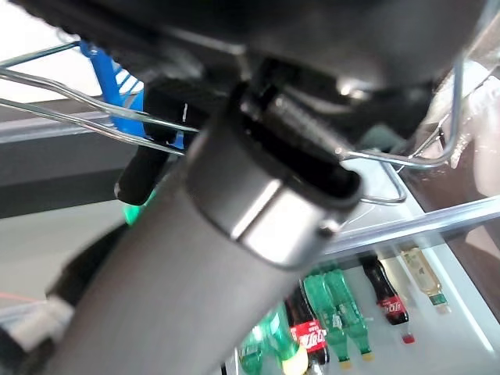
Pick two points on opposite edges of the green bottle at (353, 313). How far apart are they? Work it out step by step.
True size ≈ 5.7 cm
Opposite edges: (341, 319), (360, 311)
Apparent size = √((360 - 341)² + (319 - 311)²) = 21 px
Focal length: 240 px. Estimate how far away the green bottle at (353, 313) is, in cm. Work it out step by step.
Depth = focal length × true size / apparent size = 240 × 5.7 / 21 = 65.1 cm
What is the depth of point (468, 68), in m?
0.725
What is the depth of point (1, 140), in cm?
54.5
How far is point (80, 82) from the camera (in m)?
0.596
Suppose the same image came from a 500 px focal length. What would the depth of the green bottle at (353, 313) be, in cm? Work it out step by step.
Depth = focal length × true size / apparent size = 500 × 5.7 / 21 = 135.7 cm
